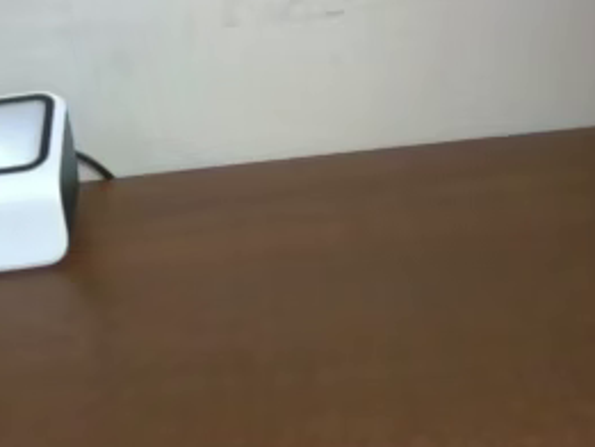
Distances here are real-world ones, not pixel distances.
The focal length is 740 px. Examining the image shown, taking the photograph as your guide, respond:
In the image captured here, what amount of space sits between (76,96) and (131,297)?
0.217m

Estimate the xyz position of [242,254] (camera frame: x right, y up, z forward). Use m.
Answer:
(-0.038, -0.021, 0.497)

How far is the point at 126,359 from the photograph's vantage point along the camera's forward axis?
0.403m

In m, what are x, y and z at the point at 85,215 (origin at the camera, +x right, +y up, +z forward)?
(-0.167, 0.006, 0.566)

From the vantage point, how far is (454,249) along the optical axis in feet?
1.597

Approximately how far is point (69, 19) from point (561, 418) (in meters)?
0.445

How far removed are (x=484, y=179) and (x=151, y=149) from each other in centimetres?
26.8

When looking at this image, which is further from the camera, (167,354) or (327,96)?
(327,96)

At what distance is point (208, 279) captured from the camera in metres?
0.473

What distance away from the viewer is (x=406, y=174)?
590mm

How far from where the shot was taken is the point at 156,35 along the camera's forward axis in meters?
0.580

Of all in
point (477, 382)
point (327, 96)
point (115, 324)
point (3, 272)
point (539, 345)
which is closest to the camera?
point (477, 382)

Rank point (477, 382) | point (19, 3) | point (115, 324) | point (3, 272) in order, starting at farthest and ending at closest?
point (19, 3) → point (3, 272) → point (115, 324) → point (477, 382)

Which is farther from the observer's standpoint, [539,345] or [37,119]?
[37,119]

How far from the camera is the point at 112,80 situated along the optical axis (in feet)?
1.942

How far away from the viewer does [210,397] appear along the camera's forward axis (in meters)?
0.371

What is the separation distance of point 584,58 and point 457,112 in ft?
0.345

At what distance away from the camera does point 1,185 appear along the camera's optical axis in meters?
0.473

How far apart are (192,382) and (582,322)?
0.687ft

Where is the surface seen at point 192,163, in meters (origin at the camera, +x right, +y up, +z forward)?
(-0.091, 0.051, 0.631)

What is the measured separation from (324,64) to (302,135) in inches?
2.43

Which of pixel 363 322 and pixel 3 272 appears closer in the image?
pixel 363 322

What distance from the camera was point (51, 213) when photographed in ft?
1.575
